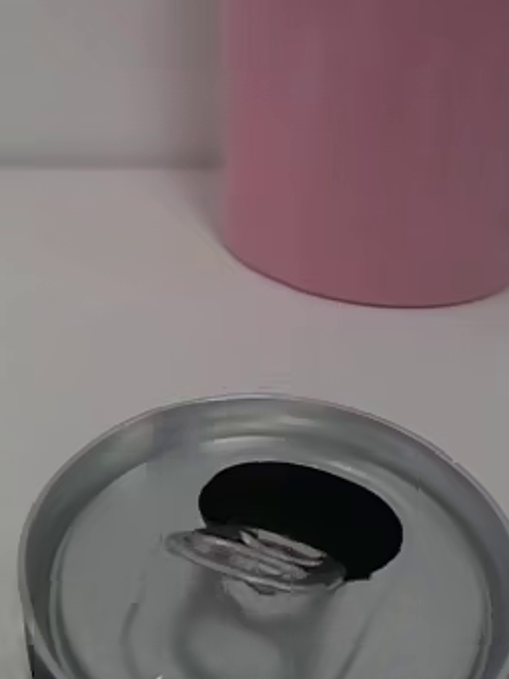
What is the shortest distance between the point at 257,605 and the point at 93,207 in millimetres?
357

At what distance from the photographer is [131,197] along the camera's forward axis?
425mm

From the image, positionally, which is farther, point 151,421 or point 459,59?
point 459,59

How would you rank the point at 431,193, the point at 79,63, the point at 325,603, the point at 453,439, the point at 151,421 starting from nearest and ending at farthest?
the point at 325,603 → the point at 151,421 → the point at 453,439 → the point at 431,193 → the point at 79,63

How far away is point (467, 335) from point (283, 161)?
4.00 inches

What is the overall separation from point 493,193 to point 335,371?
0.097m

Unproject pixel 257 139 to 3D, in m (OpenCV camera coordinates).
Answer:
(0.001, -0.078, 0.328)

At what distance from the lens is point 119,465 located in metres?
0.093

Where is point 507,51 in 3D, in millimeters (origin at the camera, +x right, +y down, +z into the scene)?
(88, -99, 289)

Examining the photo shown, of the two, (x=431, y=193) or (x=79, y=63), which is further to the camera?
(x=79, y=63)

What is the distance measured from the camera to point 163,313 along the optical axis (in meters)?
0.325

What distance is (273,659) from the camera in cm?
7.1

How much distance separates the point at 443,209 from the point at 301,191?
56 millimetres

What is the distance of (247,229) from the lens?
353 mm

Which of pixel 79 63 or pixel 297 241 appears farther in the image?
pixel 79 63

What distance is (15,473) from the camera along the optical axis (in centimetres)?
23.7

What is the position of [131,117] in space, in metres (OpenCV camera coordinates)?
(-0.067, -0.119, 0.448)

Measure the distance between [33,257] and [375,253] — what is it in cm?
15.3

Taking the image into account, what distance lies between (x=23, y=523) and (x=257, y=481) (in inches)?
5.73

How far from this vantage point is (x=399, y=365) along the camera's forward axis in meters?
0.302

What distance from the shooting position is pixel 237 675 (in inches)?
2.75

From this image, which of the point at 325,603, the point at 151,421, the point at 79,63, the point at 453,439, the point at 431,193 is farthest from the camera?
the point at 79,63

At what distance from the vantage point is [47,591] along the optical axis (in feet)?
0.251
